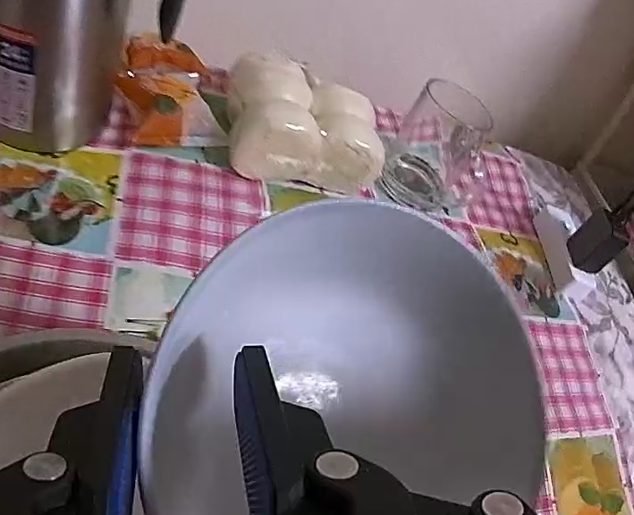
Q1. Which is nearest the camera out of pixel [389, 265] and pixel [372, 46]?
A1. Pixel [389, 265].

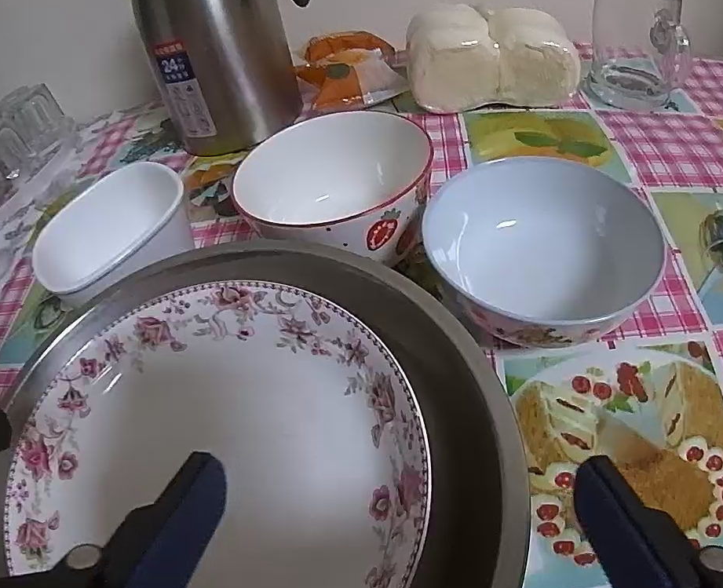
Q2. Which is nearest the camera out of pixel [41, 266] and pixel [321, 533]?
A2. Pixel [321, 533].

